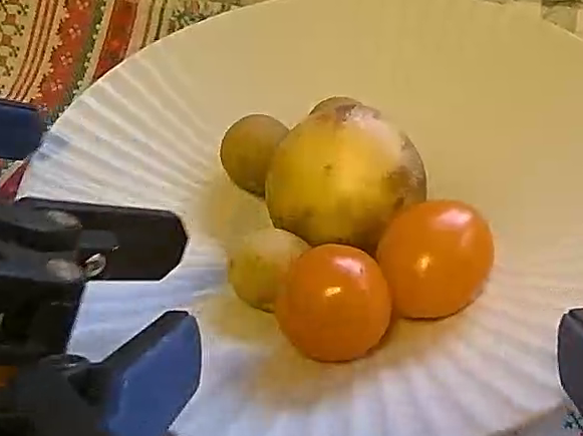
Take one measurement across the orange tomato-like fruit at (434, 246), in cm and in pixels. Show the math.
Physical size ≈ 3.3 cm
Endpoints: (419, 203), (458, 311)
Size in the image = sqrt((458 - 419)^2 + (311 - 203)^2) = 115 px
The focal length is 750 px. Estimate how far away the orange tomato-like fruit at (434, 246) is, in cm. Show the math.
Depth = focal length * physical size / size in the image = 750 * 3.3 / 115 = 21.5 cm
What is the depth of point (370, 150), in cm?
22.9
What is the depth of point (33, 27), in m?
0.36
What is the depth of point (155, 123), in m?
0.27
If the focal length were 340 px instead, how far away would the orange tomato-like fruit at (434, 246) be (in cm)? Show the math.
Depth = focal length * physical size / size in the image = 340 * 3.3 / 115 = 9.8 cm
